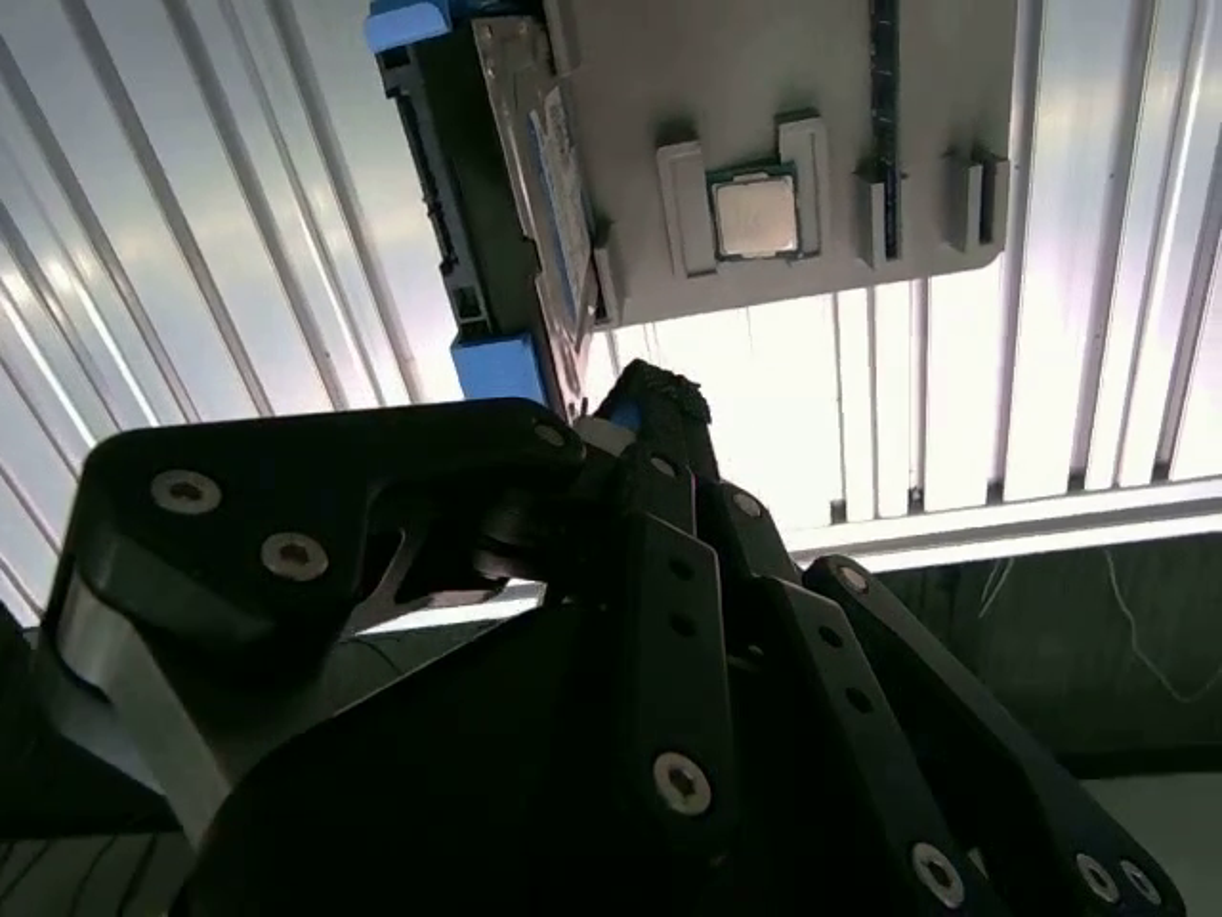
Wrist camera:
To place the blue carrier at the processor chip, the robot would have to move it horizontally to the right in the image.
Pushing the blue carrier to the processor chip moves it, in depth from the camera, farther
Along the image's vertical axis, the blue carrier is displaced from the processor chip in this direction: down.
